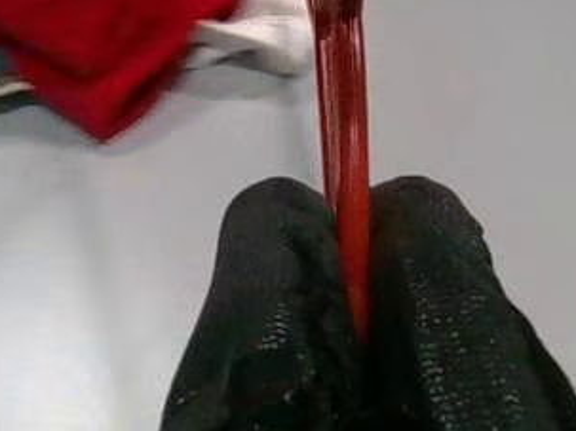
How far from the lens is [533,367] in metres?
0.064

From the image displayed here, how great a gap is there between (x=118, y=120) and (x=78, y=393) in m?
0.124

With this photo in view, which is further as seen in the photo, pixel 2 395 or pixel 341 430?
pixel 2 395

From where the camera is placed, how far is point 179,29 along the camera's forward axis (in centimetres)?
31.7

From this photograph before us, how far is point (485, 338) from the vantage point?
0.065m

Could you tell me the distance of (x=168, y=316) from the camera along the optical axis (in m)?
0.240

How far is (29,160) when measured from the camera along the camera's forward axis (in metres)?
0.296

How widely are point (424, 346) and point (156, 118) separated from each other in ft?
0.870

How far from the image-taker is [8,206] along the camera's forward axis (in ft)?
0.909

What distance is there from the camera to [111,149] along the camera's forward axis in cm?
30.2

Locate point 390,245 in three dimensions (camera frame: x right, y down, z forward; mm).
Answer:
(10, 3, 77)

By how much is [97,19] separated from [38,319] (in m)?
0.126

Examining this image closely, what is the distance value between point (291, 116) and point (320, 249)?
24.4cm

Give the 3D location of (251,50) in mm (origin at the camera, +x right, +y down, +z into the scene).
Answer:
(-16, -73, 336)

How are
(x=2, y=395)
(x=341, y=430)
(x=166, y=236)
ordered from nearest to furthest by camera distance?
(x=341, y=430), (x=2, y=395), (x=166, y=236)

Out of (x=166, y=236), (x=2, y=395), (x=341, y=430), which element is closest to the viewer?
(x=341, y=430)

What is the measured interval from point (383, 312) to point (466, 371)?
0.011 meters

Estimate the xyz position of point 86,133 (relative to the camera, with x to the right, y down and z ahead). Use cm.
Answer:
(-8.1, -3.3, 30.9)

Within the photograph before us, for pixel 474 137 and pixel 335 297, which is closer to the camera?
pixel 335 297

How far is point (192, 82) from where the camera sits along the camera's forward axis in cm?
33.6

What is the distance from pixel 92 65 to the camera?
30.0 cm
